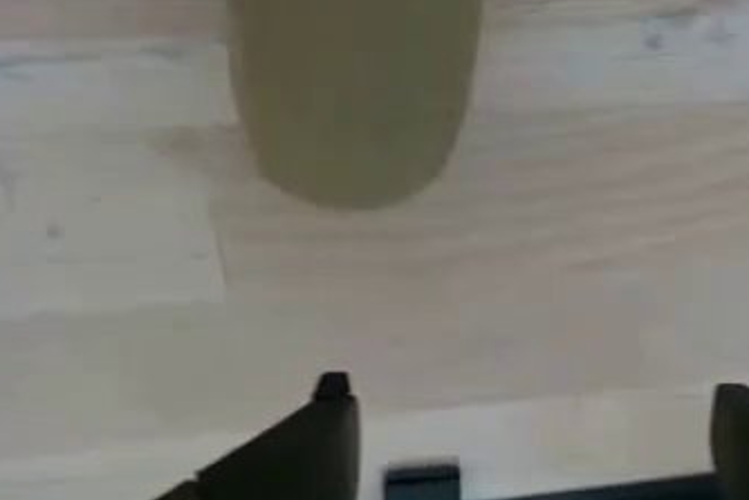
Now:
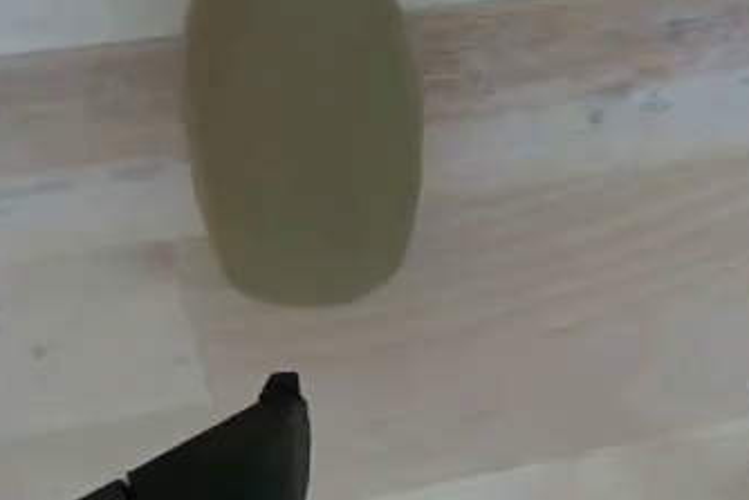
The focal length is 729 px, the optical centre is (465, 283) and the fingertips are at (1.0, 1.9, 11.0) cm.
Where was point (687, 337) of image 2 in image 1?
[714, 288]
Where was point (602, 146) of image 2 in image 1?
[658, 74]
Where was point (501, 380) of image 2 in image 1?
[522, 308]
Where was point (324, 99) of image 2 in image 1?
out of view
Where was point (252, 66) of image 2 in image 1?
out of view
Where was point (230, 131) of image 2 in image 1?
[274, 17]
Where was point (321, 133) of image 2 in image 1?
[370, 29]
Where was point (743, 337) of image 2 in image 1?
out of view
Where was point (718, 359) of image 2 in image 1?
[742, 315]
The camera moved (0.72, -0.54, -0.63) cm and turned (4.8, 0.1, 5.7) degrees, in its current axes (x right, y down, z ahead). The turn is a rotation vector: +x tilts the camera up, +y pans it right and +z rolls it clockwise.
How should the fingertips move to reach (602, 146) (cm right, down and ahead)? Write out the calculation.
In image 1: (658, 74)
Lens distortion: small
Corrected for the turn = (658, 74) rotated by (-4.8, -0.1, -5.7) degrees = (634, 121)
Shift in x = 634 − 602 = 32 px
Pixels from centre = 634 − 465 = 169 px
Depth = (focal length × move right − pixels from centre × move ahead) / shift = (729 × 0.72 − 169 × (-0.63)) / 32 = (524.88 − (-106.47)) / 32 = 631.35 / 32 = 19.7 cm
Right of the camera = (x − centre x) × depth / focal length = (602 − 465) × 19.7 / 729 = 3.7 cm
Down from the camera = (y − centre y) × depth / focal length = (146 − 283) × 19.7 / 729 = -3.7 cm
From the fingertips = (right, down, depth) − fingertips = (3.7, -3.7, 19.7) − (1.0, 1.9, 11.0) = (2.7, -5.6, 8.7) cm
Between the fingers? no
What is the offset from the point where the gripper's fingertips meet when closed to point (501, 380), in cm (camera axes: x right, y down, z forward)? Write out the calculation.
In image 1: (522, 308)
Lens distortion: small
Corrected for the turn = (522, 308) rotated by (-4.8, -0.1, -5.7) degrees = (526, 364)
Shift in x = 526 − 501 = 25 px
Pixels from centre = 526 − 465 = 61 px
Depth = (focal length × move right − pixels from centre × move ahead) / shift = (729 × 0.72 − 61 × (-0.63)) / 25 = (524.88 − (-38.43)) / 25 = 563.31 / 25 = 22.5 cm
Right of the camera = (x − centre x) × depth / focal length = (501 − 465) × 22.5 / 729 = 1.1 cm
Down from the camera = (y − centre y) × depth / focal length = (380 − 283) × 22.5 / 729 = 3.0 cm
From the fingertips = (right, down, depth) − fingertips = (1.1, 3.0, 22.5) − (1.0, 1.9, 11.0) = (0.1, 1.1, 11.5) cm
Between the fingers? no
